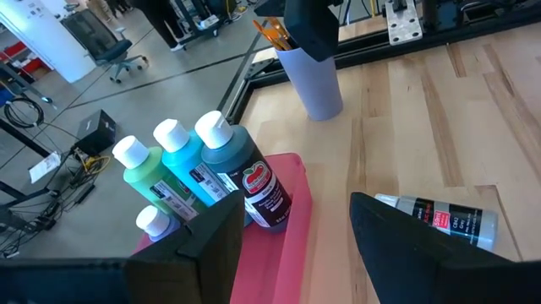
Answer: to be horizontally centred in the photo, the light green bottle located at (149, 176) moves right.
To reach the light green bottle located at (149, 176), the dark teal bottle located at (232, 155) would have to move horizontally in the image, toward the left.
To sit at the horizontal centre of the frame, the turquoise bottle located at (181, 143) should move right.
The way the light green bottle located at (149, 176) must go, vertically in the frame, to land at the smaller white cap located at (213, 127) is up.
